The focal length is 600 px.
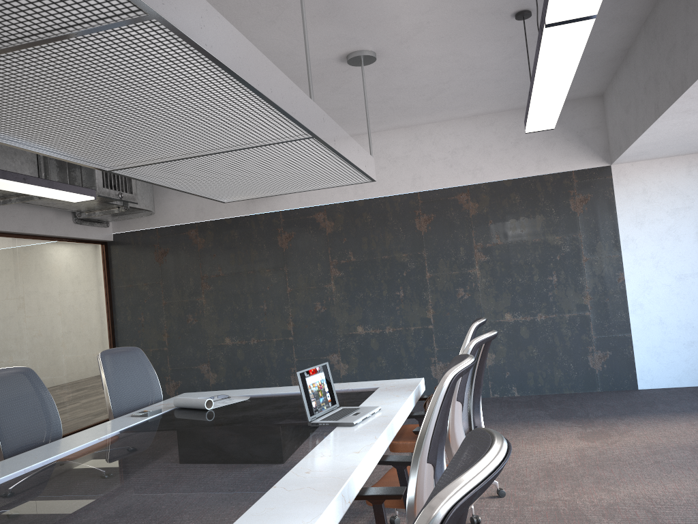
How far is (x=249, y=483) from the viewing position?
224 cm

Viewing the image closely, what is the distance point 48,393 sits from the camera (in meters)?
3.78

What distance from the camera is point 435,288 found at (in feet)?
24.0

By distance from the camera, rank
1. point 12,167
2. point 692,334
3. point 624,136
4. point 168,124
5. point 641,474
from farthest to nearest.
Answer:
point 692,334
point 624,136
point 12,167
point 641,474
point 168,124

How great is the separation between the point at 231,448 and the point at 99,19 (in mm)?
1884

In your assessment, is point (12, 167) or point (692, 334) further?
point (692, 334)

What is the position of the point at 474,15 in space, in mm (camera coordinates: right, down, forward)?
(926, -1823, 4473)

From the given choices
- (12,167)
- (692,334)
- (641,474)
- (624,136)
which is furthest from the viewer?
(692,334)

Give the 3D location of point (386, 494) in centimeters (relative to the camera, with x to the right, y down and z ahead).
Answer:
(14, 88, 228)

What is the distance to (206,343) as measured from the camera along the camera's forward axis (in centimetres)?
804

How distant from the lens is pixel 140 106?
2.66 metres

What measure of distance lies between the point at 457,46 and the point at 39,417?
4.13m

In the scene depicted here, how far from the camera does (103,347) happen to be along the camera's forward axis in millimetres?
8152

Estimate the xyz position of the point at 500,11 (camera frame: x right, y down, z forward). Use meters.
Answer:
(1.12, -1.84, 4.45)

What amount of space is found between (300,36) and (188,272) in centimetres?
441

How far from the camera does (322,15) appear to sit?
166 inches

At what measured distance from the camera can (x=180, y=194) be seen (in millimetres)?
8179

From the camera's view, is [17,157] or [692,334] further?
[692,334]

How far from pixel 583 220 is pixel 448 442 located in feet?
16.3

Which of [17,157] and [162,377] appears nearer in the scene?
[17,157]

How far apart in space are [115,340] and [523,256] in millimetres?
5550

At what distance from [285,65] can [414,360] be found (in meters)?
3.89

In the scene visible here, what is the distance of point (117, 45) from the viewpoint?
2.03 m
